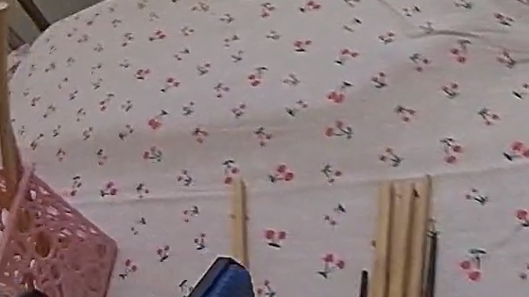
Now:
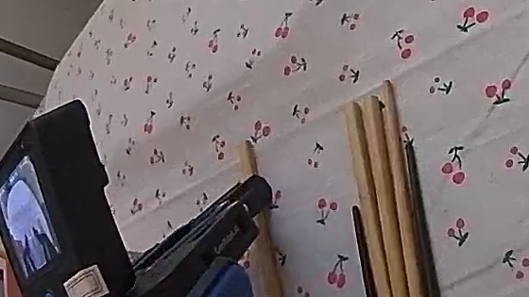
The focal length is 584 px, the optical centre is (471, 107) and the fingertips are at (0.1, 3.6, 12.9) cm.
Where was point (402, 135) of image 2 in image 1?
[429, 225]
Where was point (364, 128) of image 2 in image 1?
[394, 208]
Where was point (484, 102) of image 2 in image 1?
[513, 221]
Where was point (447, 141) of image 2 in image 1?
[470, 242]
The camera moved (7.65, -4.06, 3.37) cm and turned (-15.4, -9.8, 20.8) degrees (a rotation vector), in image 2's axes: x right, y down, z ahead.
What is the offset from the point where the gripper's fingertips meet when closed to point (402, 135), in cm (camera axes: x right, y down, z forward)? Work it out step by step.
Same point in image 1: (429, 225)
Lens distortion: small
Without the rotation = (429, 225) rotated by (15.4, 9.8, -20.8) degrees = (543, 59)
Parallax in x = 543 - 402 = 141 px
Pixels from centre = 543 - 471 = 72 px
Depth = (focal length · move right - pixels from centre · move ahead) / parallax = (584 · 7.65 - 72 · 3.37) / 141 = (4467.6 - 242.64) / 141 = 4224.96 / 141 = 30.0 cm
Right of the camera = (x - centre x) · depth / focal length = (402 - 471) · 30.0 / 584 = -3.5 cm
Down from the camera = (y - centre y) · depth / focal length = (135 - 107) · 30.0 / 584 = 1.4 cm
Offset = (right, down, depth) - fingertips = (-3.5, 1.4, 30.0) - (0.1, 3.6, 12.9) = (-3.6, -2.2, 17.1) cm
Between the fingers? no
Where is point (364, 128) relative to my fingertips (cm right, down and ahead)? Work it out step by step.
Same point in image 1: (394, 208)
Lens distortion: small
Without the rotation = (394, 208) rotated by (15.4, 9.8, -20.8) degrees = (505, 55)
Parallax in x = 505 - 364 = 141 px
Pixels from centre = 505 - 471 = 34 px
Depth = (focal length · move right - pixels from centre · move ahead) / parallax = (584 · 7.65 - 34 · 3.37) / 141 = (4467.6 - 114.58) / 141 = 4353.02 / 141 = 30.9 cm
Right of the camera ≈ -5.8 cm
Down from the camera ≈ 1.2 cm
Offset = (right, down, depth) - fingertips = (-5.8, 1.2, 30.9) - (0.1, 3.6, 12.9) = (-5.9, -2.4, 18.0) cm
Between the fingers? no
